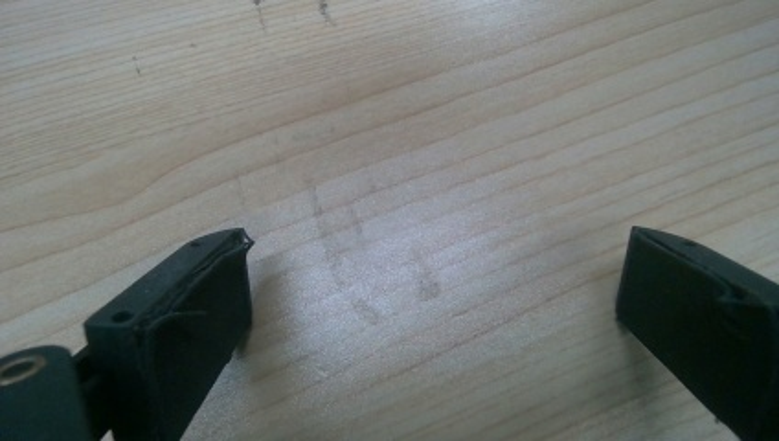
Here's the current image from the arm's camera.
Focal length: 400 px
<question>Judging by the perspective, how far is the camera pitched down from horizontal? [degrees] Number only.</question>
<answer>70</answer>
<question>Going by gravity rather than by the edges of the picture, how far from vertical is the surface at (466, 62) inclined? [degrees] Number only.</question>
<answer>90</answer>
